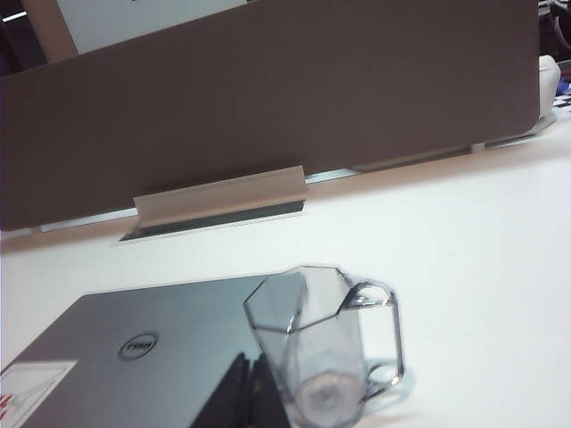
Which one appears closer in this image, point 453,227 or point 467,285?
point 467,285

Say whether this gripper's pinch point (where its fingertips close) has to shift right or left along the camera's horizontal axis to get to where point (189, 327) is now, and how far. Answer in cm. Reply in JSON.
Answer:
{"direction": "left", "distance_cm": 10.0}

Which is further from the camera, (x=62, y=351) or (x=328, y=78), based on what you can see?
(x=328, y=78)

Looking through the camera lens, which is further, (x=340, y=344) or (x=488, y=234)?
(x=488, y=234)

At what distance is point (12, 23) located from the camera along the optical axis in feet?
8.907

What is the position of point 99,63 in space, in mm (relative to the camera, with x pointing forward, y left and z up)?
(753, 353, 275)

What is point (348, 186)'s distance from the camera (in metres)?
0.764

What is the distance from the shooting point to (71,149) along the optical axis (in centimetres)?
85.2

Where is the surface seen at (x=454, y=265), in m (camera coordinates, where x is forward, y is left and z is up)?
(0.454, -0.183, -0.059)

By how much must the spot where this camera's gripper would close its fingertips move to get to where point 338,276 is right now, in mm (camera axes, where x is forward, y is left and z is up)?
(212, -45, -11)

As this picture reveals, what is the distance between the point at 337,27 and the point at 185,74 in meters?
0.282

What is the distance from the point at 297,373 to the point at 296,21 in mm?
574

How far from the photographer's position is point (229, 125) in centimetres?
77.0

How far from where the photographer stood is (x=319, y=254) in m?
0.552

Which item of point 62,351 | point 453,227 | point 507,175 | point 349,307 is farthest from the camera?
point 507,175

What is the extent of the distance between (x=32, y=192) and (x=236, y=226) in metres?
0.541

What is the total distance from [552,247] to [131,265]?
60.0 centimetres

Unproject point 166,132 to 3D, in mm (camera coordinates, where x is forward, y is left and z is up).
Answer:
(798, 244, 158)

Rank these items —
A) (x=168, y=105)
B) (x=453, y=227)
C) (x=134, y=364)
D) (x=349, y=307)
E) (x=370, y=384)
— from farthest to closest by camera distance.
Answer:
(x=168, y=105) → (x=453, y=227) → (x=134, y=364) → (x=370, y=384) → (x=349, y=307)

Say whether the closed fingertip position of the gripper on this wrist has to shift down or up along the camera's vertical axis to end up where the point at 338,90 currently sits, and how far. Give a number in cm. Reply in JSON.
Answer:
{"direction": "up", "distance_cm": 25.1}

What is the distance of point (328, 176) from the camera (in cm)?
84.1

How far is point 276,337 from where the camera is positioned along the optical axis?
0.265 metres

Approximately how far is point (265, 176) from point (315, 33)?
0.880 ft

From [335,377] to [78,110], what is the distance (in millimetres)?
757

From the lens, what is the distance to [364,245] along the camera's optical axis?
0.545 metres

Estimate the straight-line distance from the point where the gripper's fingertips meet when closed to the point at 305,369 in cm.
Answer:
19.4

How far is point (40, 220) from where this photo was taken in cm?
96.5
